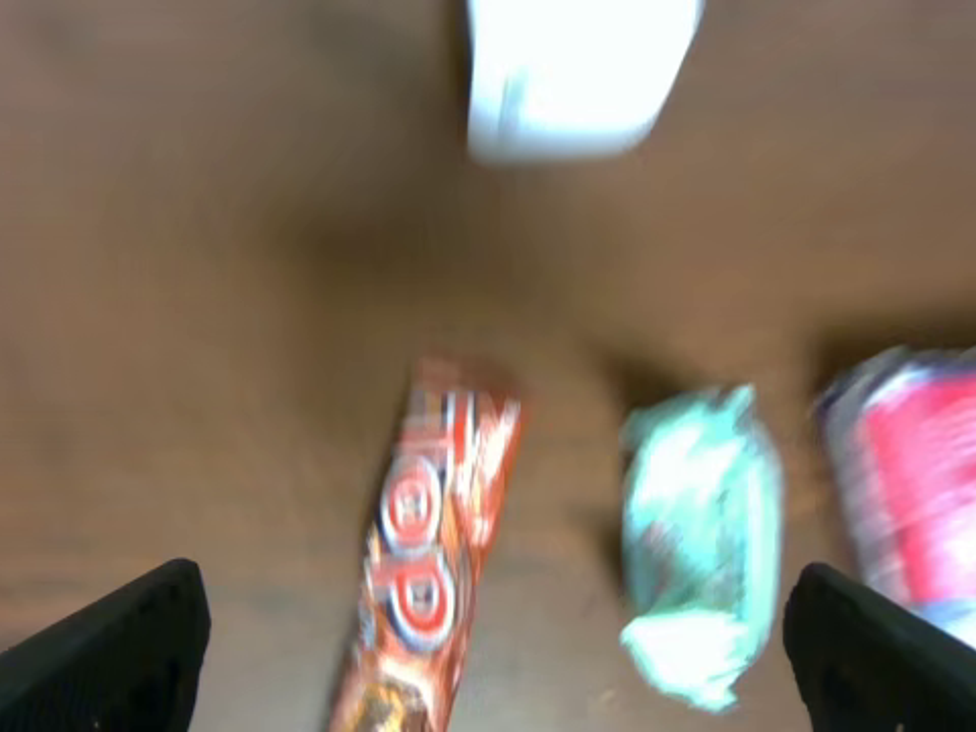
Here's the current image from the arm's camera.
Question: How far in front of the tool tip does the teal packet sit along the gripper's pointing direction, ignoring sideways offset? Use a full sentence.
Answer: Counting only the direction the gripper points, the teal packet is ahead of the jaw tips by 4.7 in.

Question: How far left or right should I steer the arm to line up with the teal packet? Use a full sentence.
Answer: To line the gripper up with the teal packet, it needs to move 3.0 in to the right.

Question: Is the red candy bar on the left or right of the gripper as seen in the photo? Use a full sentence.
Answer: To bring the tool in line with the red candy bar, nudge it left.

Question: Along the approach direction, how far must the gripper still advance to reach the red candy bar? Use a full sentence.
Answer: Along where the gripper points, the separation between its tips and the red candy bar is 4.6 in.

